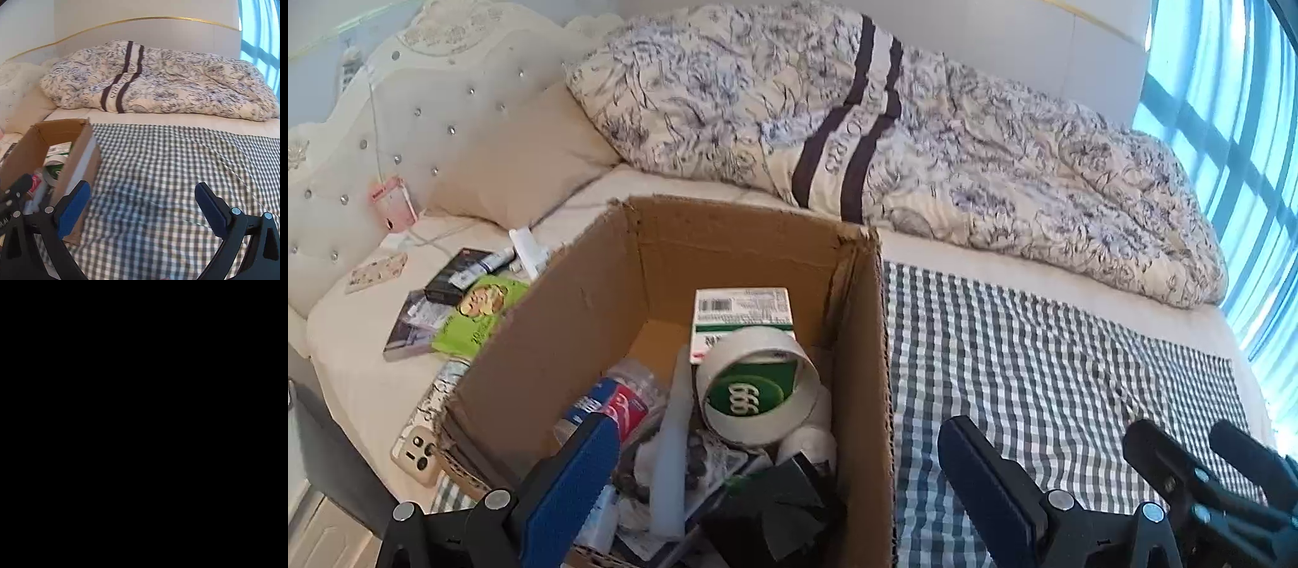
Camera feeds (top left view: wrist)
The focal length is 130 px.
The distance between the lens and the surface at (181, 141) is 43 cm.
The distance between the lens and the box located at (79, 155) is 25 cm.
The distance between the lens and the surface at (192, 47) is 95 cm.
The distance between the lens and the surface at (35, 161) is 33 cm.
The distance between the lens and the surface at (83, 81) is 75 cm.
The distance between the lens and the surface at (82, 184) is 9 cm.
